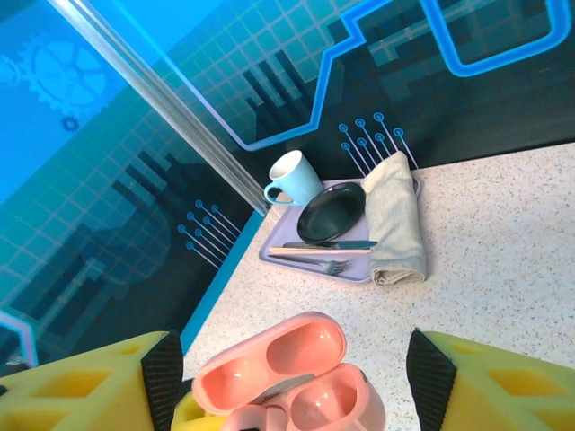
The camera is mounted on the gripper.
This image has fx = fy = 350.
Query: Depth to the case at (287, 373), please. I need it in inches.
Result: 5 in.
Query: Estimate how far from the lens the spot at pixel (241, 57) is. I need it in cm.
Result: 62 cm.
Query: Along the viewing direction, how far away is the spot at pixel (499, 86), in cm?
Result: 47 cm.
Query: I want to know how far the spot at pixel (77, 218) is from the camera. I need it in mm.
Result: 654 mm.
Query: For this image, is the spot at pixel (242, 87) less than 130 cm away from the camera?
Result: Yes.
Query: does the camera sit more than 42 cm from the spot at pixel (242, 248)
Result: Yes.
